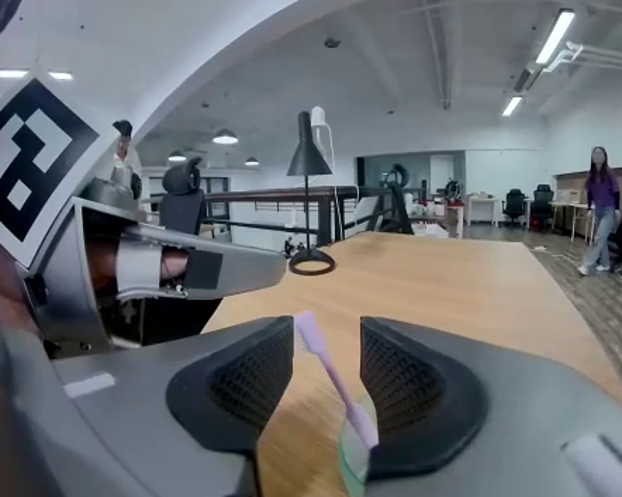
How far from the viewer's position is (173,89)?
64.97 inches

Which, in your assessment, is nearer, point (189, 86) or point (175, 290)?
point (175, 290)

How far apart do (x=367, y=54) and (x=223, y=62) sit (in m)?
2.581

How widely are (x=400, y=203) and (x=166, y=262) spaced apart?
54.64 inches

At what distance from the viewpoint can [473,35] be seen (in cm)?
161.9

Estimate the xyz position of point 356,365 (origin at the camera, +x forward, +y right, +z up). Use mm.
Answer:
(282, 60, -163)

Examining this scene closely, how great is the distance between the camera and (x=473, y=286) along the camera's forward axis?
0.446m

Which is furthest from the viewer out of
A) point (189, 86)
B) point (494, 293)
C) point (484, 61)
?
point (484, 61)

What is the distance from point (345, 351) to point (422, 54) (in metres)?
4.315

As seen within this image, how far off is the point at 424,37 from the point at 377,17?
0.881 meters

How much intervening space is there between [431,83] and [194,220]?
197.01 inches

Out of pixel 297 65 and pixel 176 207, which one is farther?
pixel 297 65

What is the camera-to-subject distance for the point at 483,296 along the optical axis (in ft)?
1.303

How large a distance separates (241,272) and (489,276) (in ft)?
2.094

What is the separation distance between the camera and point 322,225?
43.12 inches

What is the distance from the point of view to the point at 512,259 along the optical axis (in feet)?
1.827

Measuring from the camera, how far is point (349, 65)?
9.202 feet

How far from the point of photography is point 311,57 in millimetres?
2588

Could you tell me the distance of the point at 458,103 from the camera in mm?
3692

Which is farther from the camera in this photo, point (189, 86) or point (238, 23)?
point (189, 86)

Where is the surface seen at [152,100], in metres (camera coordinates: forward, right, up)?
(2.058, -2.173, 1.847)

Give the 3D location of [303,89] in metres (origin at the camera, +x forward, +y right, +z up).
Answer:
(3.607, -0.205, 3.227)

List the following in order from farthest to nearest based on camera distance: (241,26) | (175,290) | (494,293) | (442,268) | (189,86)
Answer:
(189,86), (241,26), (442,268), (494,293), (175,290)
